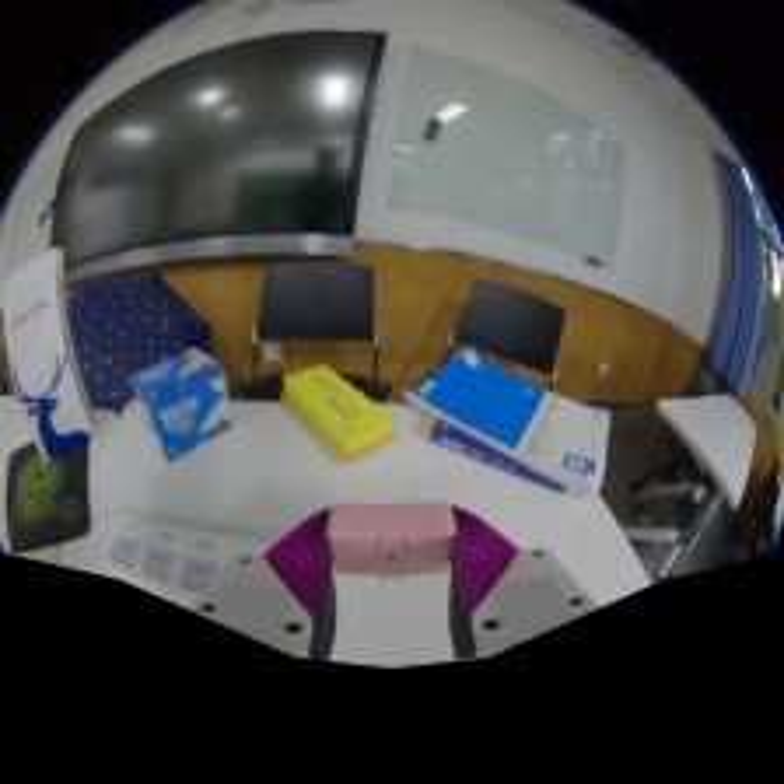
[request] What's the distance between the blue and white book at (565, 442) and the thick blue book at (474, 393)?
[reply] Approximately 6in.
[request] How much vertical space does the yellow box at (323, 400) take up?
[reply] Its top is 2in up.
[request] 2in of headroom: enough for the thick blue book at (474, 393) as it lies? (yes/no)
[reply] yes
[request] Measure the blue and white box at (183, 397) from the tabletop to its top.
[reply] It's 4in tall.
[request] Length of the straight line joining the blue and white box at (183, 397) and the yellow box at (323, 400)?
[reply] About 7in, straight-line.
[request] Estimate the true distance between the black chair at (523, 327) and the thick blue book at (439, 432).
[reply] Roughly 38in.
